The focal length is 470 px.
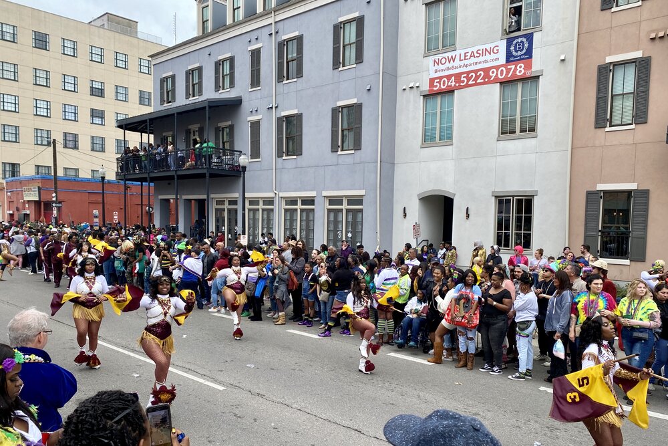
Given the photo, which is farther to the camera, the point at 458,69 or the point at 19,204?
the point at 19,204

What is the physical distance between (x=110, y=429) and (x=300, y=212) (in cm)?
1895

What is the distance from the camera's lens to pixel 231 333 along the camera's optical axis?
10.3 m

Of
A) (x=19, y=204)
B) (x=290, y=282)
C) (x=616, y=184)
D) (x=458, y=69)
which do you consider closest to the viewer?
(x=290, y=282)

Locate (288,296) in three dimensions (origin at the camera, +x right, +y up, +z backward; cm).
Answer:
(-114, -183, -1162)

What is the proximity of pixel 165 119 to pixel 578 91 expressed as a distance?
21.9 meters

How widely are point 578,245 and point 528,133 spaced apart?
3.88 meters

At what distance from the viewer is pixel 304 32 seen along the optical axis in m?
20.4

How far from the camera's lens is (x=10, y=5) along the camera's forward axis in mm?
44969

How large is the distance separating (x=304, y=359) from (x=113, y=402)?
6.36 metres

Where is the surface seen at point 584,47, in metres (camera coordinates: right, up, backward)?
(7.56, 5.30, -14.09)

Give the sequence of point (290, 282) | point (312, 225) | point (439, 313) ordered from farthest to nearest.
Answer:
point (312, 225) > point (290, 282) > point (439, 313)

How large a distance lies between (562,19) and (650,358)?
11.9m

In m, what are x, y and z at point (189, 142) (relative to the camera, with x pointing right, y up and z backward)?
(-8.10, 4.53, -26.19)

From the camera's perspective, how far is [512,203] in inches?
614

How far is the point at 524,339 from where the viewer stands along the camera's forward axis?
7.71m

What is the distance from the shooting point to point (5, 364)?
9.76 feet

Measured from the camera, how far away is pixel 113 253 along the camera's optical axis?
623 inches

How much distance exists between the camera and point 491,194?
1595 cm

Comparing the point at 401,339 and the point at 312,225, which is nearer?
the point at 401,339

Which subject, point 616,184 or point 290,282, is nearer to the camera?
point 290,282

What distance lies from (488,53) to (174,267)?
1229cm

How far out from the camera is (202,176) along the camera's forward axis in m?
24.3
